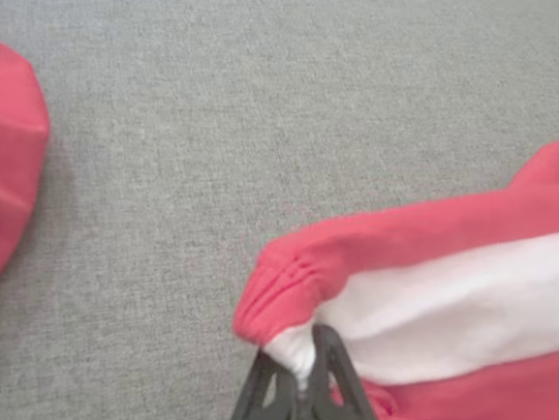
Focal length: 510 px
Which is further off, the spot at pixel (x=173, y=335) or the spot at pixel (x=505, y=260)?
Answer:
spot at pixel (x=173, y=335)
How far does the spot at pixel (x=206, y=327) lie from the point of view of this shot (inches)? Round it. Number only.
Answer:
6
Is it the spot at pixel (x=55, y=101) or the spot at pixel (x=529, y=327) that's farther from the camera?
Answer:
spot at pixel (x=55, y=101)
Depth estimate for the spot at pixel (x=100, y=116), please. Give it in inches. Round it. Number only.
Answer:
8
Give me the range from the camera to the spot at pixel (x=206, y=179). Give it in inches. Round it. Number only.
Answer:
8
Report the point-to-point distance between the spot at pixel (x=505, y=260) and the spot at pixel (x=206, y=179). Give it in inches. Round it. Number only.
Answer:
4
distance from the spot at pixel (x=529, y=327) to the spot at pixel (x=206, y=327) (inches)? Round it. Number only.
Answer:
4
